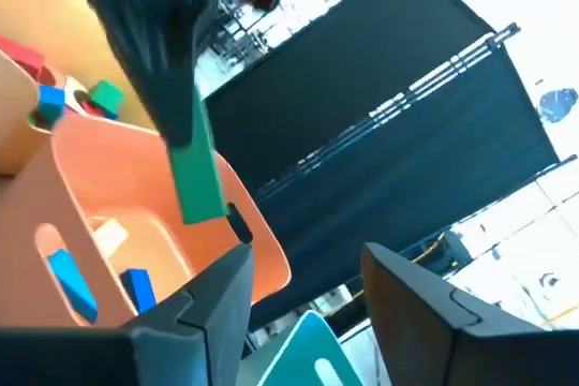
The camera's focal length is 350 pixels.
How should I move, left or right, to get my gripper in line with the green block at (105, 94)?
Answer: left
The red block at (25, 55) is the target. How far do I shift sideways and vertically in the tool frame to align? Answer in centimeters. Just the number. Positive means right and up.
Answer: (-23.9, 6.3)
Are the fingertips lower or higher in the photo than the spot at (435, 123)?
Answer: lower
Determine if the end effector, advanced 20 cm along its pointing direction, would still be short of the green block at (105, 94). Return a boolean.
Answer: true
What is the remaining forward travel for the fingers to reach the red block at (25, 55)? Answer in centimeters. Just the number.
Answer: 24.6
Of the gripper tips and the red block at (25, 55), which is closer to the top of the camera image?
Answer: the red block at (25, 55)
